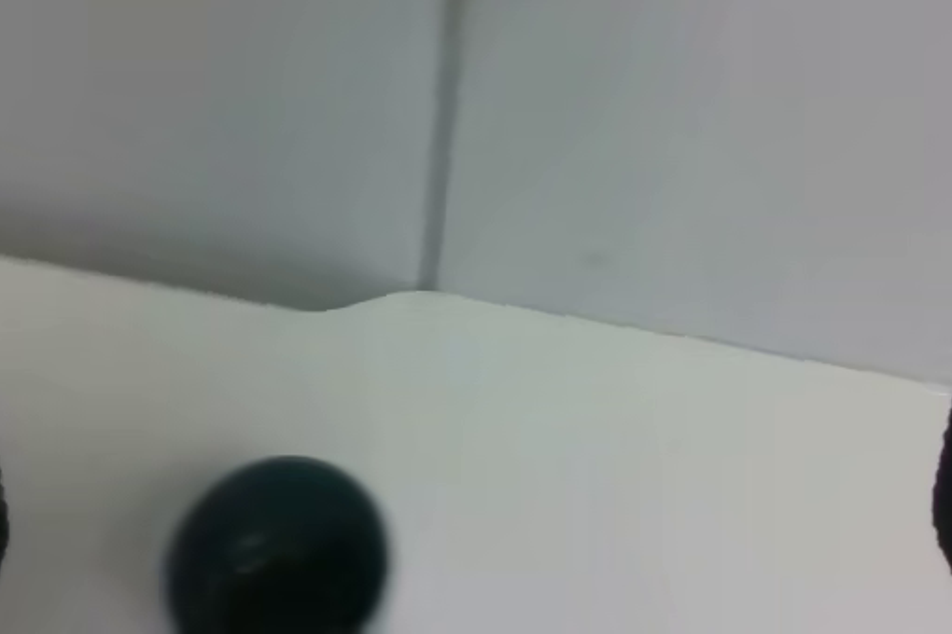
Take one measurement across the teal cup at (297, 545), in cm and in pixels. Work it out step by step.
True span ≈ 6.9 cm
Edge pixels: (170, 545), (387, 545)
Span in the image = 387 - 170 = 217 px
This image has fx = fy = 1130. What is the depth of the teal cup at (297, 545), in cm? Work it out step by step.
Depth = focal length · true span / span in the image = 1130 · 6.9 / 217 = 35.9 cm
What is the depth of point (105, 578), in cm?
44.8
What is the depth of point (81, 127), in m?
0.505
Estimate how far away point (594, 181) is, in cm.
47.2
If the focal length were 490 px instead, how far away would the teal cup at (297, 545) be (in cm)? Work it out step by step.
Depth = focal length · true span / span in the image = 490 · 6.9 / 217 = 15.6 cm
